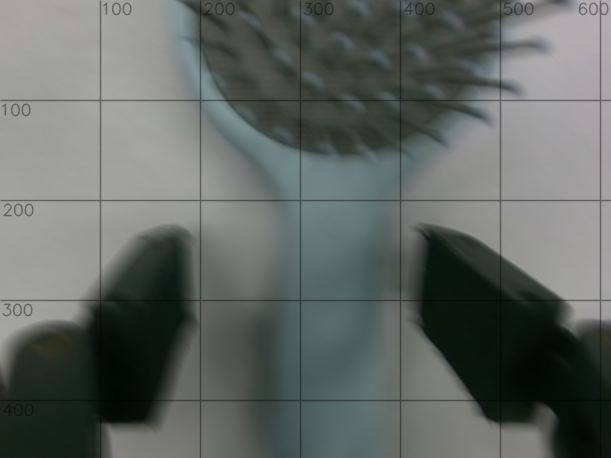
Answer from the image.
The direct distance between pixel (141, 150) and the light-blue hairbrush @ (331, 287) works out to 6 centimeters.
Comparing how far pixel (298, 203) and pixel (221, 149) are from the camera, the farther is pixel (221, 149).
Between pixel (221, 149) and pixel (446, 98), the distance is 5 centimeters.
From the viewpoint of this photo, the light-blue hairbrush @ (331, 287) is 9 centimeters away.
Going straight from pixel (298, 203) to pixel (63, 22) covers 8 centimeters.
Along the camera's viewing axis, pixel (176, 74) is 10 centimeters out.
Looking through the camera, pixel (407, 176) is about 9 centimeters away.
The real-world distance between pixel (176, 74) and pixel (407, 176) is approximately 6 centimeters.
